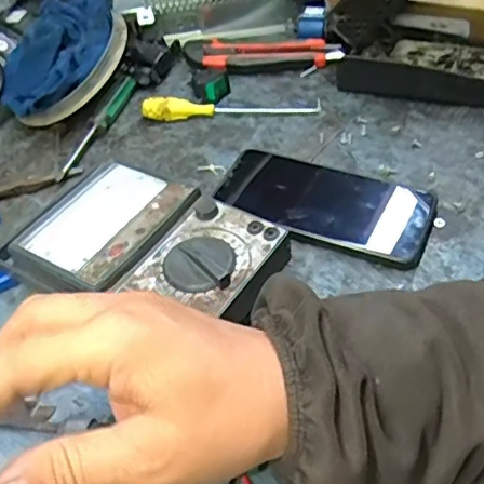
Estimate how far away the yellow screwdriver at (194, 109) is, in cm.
57.4
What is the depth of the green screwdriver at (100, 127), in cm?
57.1
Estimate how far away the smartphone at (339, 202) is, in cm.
47.3
